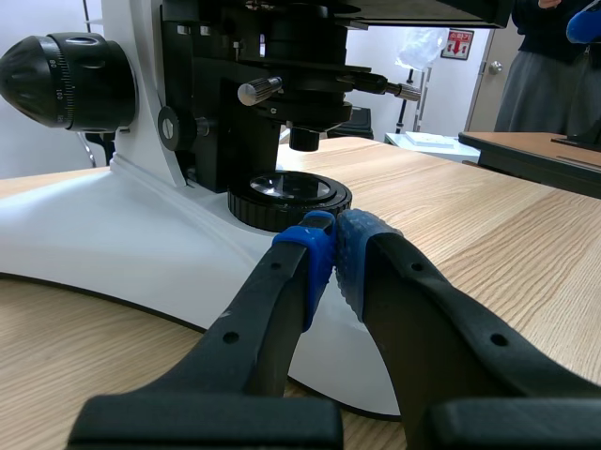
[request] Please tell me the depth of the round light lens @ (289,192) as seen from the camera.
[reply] ~184 millimeters
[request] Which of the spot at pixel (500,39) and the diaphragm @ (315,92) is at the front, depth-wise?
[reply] the diaphragm @ (315,92)
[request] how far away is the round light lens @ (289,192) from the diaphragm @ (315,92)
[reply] ~49 millimeters
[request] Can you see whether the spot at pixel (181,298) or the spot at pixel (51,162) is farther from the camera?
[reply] the spot at pixel (51,162)
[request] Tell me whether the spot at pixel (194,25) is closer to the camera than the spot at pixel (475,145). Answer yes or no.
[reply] yes
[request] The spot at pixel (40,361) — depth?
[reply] ~183 millimeters
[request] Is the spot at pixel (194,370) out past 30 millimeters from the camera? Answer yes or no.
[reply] yes
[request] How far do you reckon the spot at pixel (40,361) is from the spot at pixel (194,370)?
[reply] ~171 millimeters
